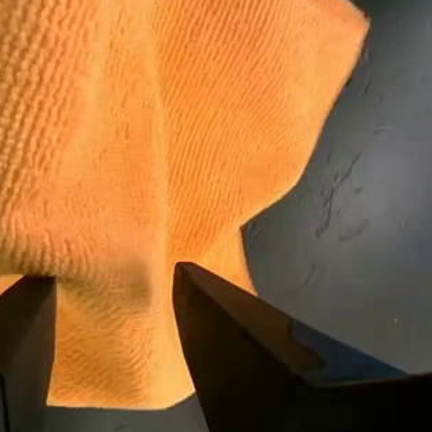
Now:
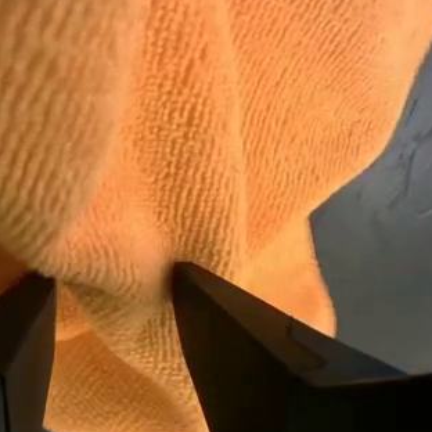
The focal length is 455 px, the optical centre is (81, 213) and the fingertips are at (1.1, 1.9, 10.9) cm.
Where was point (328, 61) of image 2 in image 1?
[249, 107]
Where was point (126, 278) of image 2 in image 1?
[98, 272]
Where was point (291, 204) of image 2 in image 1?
[222, 218]
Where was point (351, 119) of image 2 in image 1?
[270, 153]
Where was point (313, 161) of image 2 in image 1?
[239, 184]
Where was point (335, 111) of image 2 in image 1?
[257, 146]
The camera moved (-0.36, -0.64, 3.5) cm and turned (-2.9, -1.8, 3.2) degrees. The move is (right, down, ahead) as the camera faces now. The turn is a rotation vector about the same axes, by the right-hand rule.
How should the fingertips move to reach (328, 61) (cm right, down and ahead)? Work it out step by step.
Same point in image 1: (249, 107)
Lens distortion: small
With the camera's turn undone = (249, 107) rotated by (2.9, 1.8, -3.2) degrees = (261, 71)
Disparity in x = 261 - 328 = -67 px
Pixels from centre = 261 - 81 = 180 px
Depth = (focal length * move right - pixels from centre * move ahead) / disparity = (455 * (-0.36) - 180 * 3.5) / (-67) = (-163.8 - 630) / (-67) = -793.8 / (-67) = 11.8 cm
Right of the camera = (x - centre x) * depth / focal length = (328 - 81) * 11.8 / 455 = 6.4 cm
Down from the camera = (y - centre y) * depth / focal length = (61 - 213) * 11.8 / 455 = -3.9 cm
Offset = (right, down, depth) - fingertips = (6.4, -3.9, 11.8) - (1.1, 1.9, 10.9) = (5.3, -5.8, 0.9) cm
Between the fingers? no
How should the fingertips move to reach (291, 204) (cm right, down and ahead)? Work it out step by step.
Same point in image 1: (222, 218)
Lens distortion: small
With the camera's turn undone = (222, 218) rotated by (2.9, 1.8, -3.2) degrees = (237, 187)
Disparity in x = 237 - 291 = -54 px
Pixels from centre = 237 - 81 = 156 px
Depth = (focal length * move right - pixels from centre * move ahead) / disparity = (455 * (-0.36) - 156 * 3.5) / (-54) = (-163.8 - 546) / (-54) = -709.8 / (-54) = 13.1 cm
Right of the camera = (x - centre x) * depth / focal length = (291 - 81) * 13.1 / 455 = 6.0 cm
Down from the camera = (y - centre y) * depth / focal length = (204 - 213) * 13.1 / 455 = -0.3 cm
Offset = (right, down, depth) - fingertips = (6.0, -0.3, 13.1) - (1.1, 1.9, 10.9) = (4.9, -2.2, 2.2) cm
Between the fingers? no
